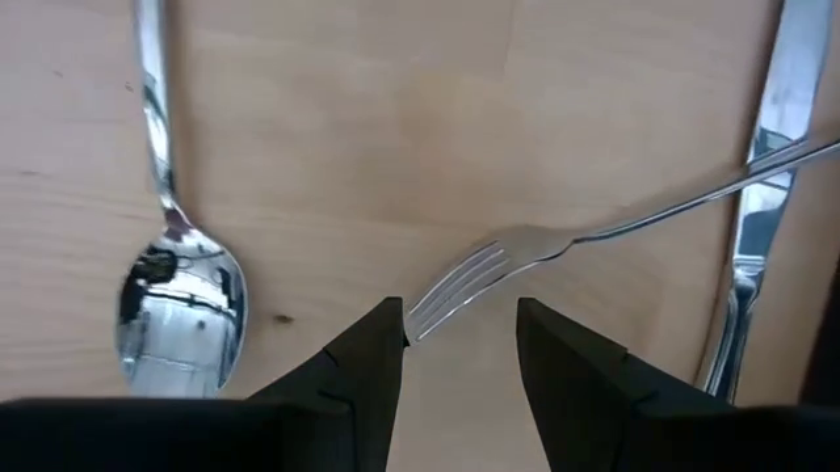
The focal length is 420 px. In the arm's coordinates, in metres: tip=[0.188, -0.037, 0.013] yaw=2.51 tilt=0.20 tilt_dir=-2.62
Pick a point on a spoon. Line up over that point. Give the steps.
Spoon: pixel (180, 295)
Spot straight below the gripper: (449, 283)
Error right in the image ≈ -0.074 m
Error up in the image ≈ 0.001 m
Image right, in the arm's axes = (cos(yaw), sin(yaw)) = (cos(2.51), sin(2.51)) = (-0.807, 0.590)
Image up, in the arm's axes = (-sin(yaw), cos(yaw)) = (-0.590, -0.807)
Move = error right * image right + error up * image up = -0.074 * (-0.807, 0.590) + 0.001 * (-0.590, -0.807) = (0.059, -0.044) m
New position = tip + move = (0.188, -0.037) + (0.059, -0.044) = (0.247, -0.081) m
Length of the move = sqrt(0.059^2 + (-0.044)^2) = 0.074 m
Lined up before the move (within 0.02 m)? 0.074 >= 0.02, so no
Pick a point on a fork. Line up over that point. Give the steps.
Fork: pixel (474, 275)
Spot straight below the gripper: (449, 283)
Error right in the image ≈ 0.007 m
Error up in the image ≈ 0.002 m
Image right, in the arm's axes = (cos(yaw), sin(yaw)) = (cos(2.51), sin(2.51)) = (-0.807, 0.590)
Image up, in the arm's axes = (-sin(yaw), cos(yaw)) = (-0.590, -0.807)
Move = error right * image right + error up * image up = 0.007 * (-0.807, 0.590) + 0.002 * (-0.590, -0.807) = (-0.007, 0.003) m
New position = tip + move = (0.188, -0.037) + (-0.007, 0.003) = (0.181, -0.034) m
Length of the move = sqrt((-0.007)^2 + 0.003^2) = 0.008 m
Lined up before the move (within 0.02 m)? 0.008 < 0.02, so yes
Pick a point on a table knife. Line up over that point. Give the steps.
Table knife: pixel (755, 198)
Spot straight below the gripper: (449, 283)
Error right in the image ≈ 0.099 m
Error up in the image ≈ 0.027 m
Image right, in the arm's axes = (cos(yaw), sin(yaw)) = (cos(2.51), sin(2.51)) = (-0.807, 0.590)
Image up, in the arm's axes = (-sin(yaw), cos(yaw)) = (-0.590, -0.807)
Move = error right * image right + error up * image up = 0.099 * (-0.807, 0.590) + 0.027 * (-0.590, -0.807) = (-0.096, 0.037) m
New position = tip + move = (0.188, -0.037) + (-0.096, 0.037) = (0.092, 0.000) m
Length of the move = sqrt((-0.096)^2 + 0.037^2) = 0.103 m
Lined up before the move (within 0.02 m)? 0.103 >= 0.02, so no
